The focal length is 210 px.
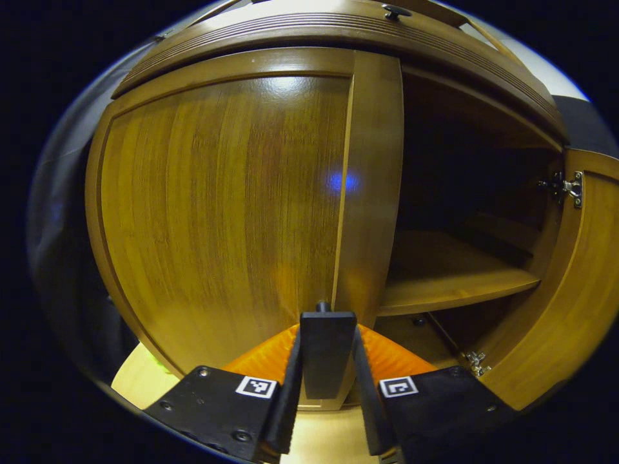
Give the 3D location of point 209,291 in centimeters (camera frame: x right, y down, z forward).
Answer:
(-7.9, 5.2, 14.2)

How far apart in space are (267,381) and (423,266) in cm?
21.1

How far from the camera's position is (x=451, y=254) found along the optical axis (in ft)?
0.80

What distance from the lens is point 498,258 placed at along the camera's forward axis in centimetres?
22.0

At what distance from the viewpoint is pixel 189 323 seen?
0.512 ft

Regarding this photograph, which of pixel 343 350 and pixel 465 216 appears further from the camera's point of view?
pixel 465 216

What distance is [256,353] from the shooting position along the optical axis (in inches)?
3.71

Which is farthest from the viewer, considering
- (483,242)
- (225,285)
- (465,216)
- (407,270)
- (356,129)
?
(465,216)

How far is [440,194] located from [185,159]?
46.8 cm

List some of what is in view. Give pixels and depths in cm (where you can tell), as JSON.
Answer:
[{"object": "shelf", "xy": [452, 283], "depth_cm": 16.4}, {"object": "dark upright handle", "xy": [327, 354], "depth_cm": 11.0}, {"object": "dark knob", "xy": [394, 11]}]

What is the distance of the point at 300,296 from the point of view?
139mm

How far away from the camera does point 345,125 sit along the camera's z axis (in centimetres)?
10.1

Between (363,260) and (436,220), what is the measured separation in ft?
1.29

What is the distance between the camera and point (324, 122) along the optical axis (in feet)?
0.33

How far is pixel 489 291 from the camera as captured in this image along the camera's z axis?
13.9 centimetres

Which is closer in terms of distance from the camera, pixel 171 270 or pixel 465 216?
pixel 171 270

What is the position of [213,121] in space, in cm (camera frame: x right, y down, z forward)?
(-6.1, -7.6, 10.0)

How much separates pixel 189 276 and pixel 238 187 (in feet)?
0.29
